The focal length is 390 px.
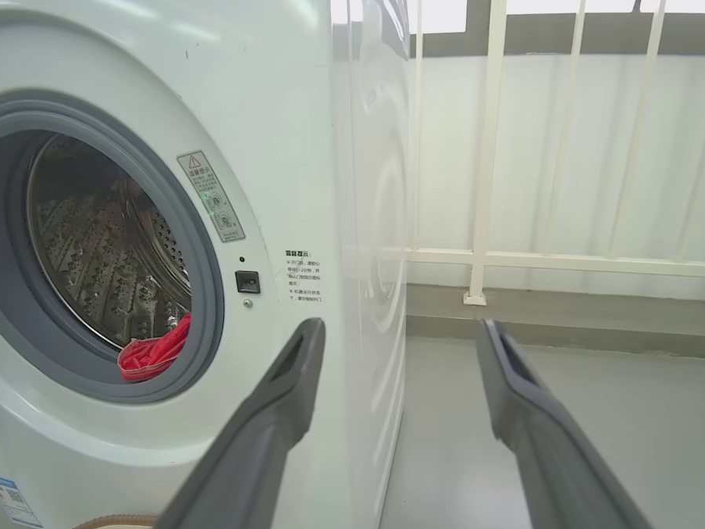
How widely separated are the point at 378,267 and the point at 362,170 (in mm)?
132

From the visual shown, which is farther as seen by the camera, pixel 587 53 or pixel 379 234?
pixel 587 53

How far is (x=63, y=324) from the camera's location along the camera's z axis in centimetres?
52.5

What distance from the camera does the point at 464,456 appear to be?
2.322 feet

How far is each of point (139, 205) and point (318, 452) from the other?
0.602 meters

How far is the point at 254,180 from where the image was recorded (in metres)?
0.307

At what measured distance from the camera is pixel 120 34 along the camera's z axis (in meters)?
0.296

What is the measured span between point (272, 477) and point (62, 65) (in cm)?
40.2

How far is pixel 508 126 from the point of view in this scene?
104.1 centimetres

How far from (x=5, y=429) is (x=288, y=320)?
457mm

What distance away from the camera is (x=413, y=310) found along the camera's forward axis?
112.5 centimetres

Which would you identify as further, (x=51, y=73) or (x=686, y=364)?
(x=686, y=364)

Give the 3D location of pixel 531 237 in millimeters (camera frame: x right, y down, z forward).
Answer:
(543, -81, 1122)

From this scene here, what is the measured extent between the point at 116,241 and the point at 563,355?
1068mm

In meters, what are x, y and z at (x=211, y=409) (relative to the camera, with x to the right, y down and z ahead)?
(-0.154, 0.159, 0.431)

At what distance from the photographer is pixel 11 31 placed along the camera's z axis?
0.327 meters

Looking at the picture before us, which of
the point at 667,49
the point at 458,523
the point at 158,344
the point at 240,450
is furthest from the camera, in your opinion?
the point at 667,49

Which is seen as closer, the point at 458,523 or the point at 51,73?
the point at 51,73

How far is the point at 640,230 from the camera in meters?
1.042

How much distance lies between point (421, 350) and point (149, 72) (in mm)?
898

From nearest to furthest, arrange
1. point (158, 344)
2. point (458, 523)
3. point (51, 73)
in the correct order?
point (51, 73) < point (158, 344) < point (458, 523)

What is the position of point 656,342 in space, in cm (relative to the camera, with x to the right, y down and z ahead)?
(81.7, 21.1, 94.7)

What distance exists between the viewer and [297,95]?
278mm
